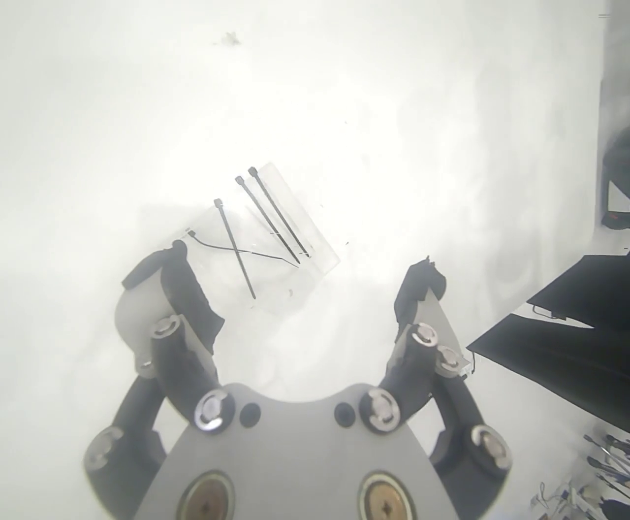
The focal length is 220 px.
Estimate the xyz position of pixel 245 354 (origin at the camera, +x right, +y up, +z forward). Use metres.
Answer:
(-0.055, -0.093, 0.212)

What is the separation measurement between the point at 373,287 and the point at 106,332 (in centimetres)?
24.8

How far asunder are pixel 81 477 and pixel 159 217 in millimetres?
224

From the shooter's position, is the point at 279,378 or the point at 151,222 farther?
the point at 279,378

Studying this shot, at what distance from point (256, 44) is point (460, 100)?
0.730 feet

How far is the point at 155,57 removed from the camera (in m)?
0.15

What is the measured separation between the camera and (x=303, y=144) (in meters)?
0.20

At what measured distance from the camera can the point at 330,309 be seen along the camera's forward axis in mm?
236

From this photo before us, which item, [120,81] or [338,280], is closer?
[120,81]

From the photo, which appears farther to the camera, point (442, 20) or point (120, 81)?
point (442, 20)

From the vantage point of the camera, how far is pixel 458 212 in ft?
0.89

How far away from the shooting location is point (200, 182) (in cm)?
17.6

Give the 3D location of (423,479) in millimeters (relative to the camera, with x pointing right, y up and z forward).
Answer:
(27, -49, 48)

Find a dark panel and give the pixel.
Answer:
(581,319)

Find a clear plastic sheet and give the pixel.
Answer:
(316, 245)

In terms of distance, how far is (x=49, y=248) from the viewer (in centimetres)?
15.3

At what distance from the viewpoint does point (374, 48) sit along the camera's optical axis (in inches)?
7.98

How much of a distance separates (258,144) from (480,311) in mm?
368

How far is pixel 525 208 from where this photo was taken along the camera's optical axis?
311mm
